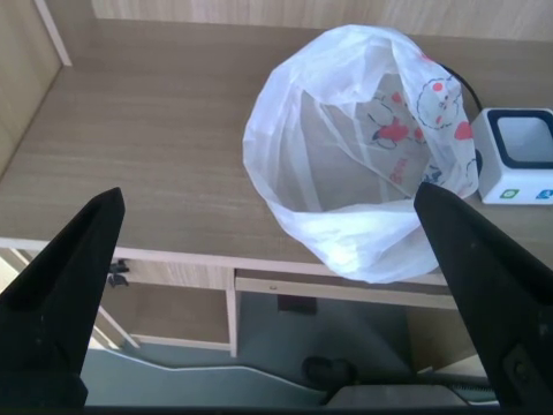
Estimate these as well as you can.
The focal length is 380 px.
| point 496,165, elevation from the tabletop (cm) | 4.9 |
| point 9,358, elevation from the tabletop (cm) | 31.8 |
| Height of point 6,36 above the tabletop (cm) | 10.7 |
